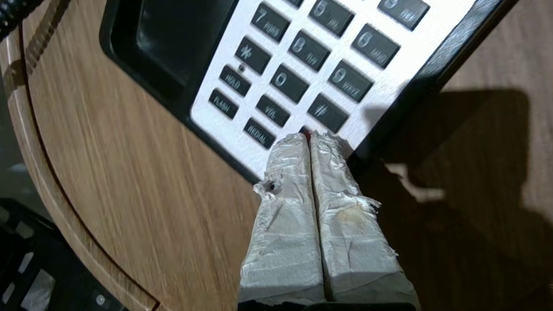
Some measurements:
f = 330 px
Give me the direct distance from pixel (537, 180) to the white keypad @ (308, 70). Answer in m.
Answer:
About 0.104 m.
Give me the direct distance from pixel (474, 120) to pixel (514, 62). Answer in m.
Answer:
About 0.026 m.
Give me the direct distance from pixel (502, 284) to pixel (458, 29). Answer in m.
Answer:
About 0.119 m.
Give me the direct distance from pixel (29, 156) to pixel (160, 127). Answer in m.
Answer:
About 0.129 m.
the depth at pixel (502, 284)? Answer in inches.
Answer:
About 5.9 in from the camera.
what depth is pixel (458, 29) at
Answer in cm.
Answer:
The depth is 10.3 cm.
